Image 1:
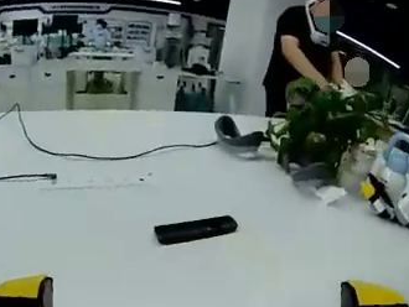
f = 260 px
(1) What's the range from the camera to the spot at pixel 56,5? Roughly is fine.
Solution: 4258 millimetres
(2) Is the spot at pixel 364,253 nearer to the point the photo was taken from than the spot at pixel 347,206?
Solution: Yes
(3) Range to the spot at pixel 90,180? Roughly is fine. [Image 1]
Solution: 540 millimetres
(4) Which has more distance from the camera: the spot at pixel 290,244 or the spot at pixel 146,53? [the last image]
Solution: The spot at pixel 146,53
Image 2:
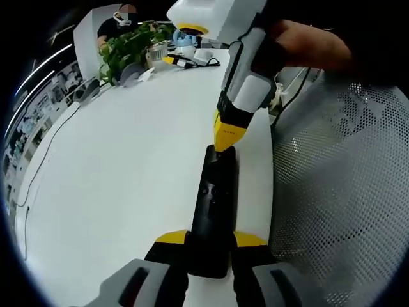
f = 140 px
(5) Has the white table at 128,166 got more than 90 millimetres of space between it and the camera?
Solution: Yes
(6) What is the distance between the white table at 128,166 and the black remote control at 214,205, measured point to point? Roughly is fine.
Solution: 134 millimetres
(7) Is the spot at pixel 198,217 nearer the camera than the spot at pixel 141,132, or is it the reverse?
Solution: The spot at pixel 198,217
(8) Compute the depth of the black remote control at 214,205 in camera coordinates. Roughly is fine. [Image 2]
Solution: 123 millimetres
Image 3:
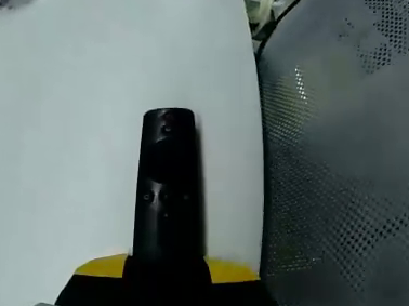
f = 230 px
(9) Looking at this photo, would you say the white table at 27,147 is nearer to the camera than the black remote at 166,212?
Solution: No
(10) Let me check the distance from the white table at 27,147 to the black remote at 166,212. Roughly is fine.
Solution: 129 millimetres
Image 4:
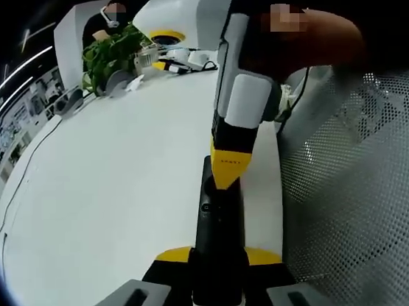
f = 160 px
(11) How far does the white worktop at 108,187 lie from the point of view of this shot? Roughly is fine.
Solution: 171 millimetres
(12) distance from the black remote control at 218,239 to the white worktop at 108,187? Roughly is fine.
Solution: 153 millimetres
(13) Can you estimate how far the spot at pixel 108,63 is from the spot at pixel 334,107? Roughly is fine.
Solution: 664 millimetres
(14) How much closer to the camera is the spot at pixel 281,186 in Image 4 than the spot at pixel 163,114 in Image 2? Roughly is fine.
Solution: 83 millimetres
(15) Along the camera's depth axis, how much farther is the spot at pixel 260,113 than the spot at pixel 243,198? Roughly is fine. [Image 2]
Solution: 96 millimetres
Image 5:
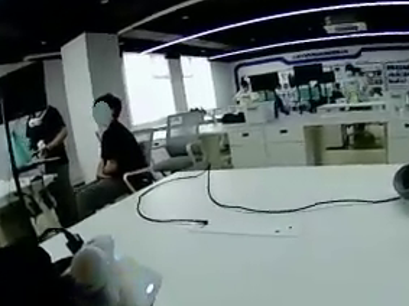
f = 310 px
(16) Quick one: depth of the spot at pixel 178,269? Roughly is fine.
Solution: 567 millimetres
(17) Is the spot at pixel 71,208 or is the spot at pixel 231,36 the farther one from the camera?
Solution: The spot at pixel 231,36
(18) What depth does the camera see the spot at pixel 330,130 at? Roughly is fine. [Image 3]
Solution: 127 millimetres
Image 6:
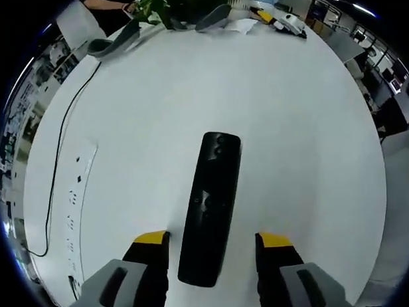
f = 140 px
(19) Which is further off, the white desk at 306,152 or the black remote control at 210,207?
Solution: The white desk
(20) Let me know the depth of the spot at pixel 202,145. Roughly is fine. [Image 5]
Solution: 3528 millimetres
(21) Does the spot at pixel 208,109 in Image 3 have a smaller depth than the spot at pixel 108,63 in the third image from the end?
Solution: Yes
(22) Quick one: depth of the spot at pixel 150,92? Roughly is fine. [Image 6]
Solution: 183 millimetres
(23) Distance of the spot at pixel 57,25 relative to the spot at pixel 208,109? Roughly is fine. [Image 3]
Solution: 259 millimetres
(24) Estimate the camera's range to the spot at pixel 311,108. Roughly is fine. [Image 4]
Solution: 148 millimetres
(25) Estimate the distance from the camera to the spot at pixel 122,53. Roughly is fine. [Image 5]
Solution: 5591 millimetres
